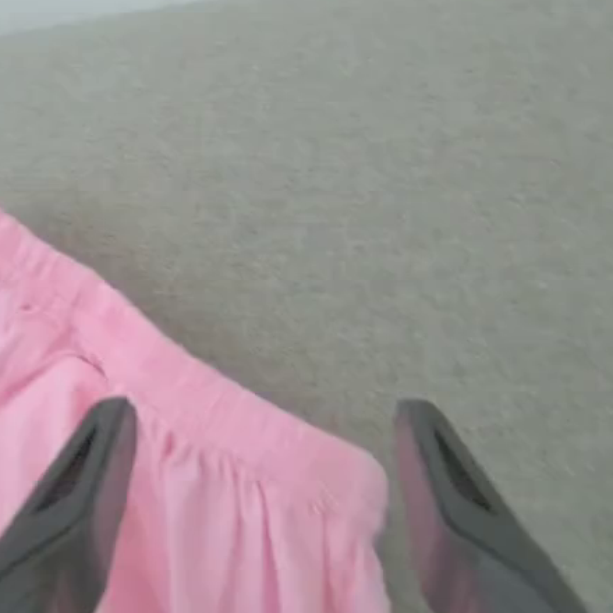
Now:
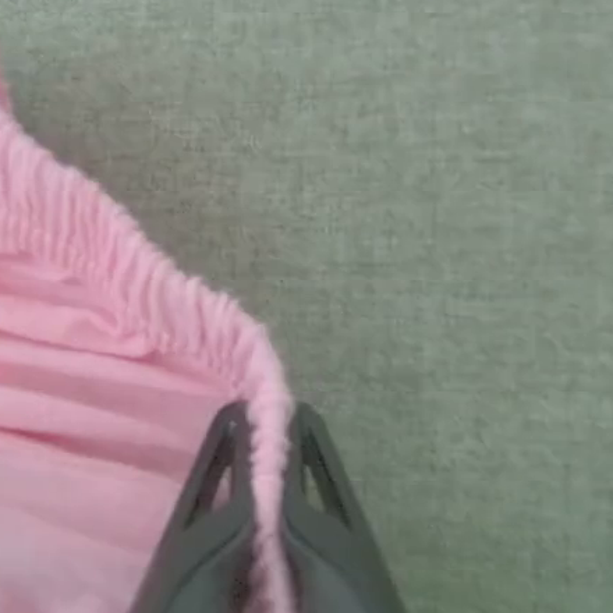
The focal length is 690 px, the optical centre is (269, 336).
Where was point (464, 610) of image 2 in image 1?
[556, 565]
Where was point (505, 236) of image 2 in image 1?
[539, 350]
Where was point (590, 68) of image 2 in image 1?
[571, 259]
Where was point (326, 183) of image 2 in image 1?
[427, 327]
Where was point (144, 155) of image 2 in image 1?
[312, 318]
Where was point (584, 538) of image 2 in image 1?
out of view
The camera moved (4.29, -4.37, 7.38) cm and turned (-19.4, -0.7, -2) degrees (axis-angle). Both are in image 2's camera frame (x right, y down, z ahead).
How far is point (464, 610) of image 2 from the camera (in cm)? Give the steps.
In image 1: (556, 565)
Lens distortion: small
Without the rotation = (556, 565) rotated by (19.4, 0.7, 2) degrees = (547, 333)
Disparity in y = 333 - 610 = -277 px
Pixels from centre = 333 - 336 = -3 px
Depth = (focal length * move down - pixels from centre * move ahead) / disparity = (690 * (-4.37) - (-3) * 7.38) / (-277) = (-3015.3 - (-22.14)) / (-277) = -2993.16 / (-277) = 10.8 cm
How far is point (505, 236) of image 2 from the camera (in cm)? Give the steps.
In image 1: (539, 350)
Lens distortion: small
Without the rotation = (539, 350) rotated by (19.4, 0.7, 2) degrees = (566, 119)
Disparity in y = 119 - 236 = -117 px
Pixels from centre = 119 - 336 = -217 px
Depth = (focal length * move down - pixels from centre * move ahead) / disparity = (690 * (-4.37) - (-217) * 7.38) / (-117) = (-3015.3 - (-1601.46)) / (-117) = -1413.84 / (-117) = 12.1 cm
